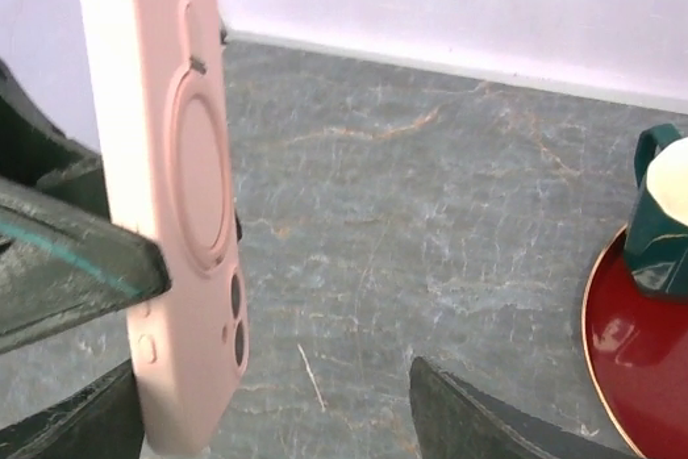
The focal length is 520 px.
- Looking at the image, is the dark green mug at pixel (676, 218) situated on the gripper's left or right?
(1) left
(2) right
- 2
- What's the distance to the dark green mug at pixel (676, 218) from the camera position?
(1) 469 millimeters
(2) 320 millimeters
- 2
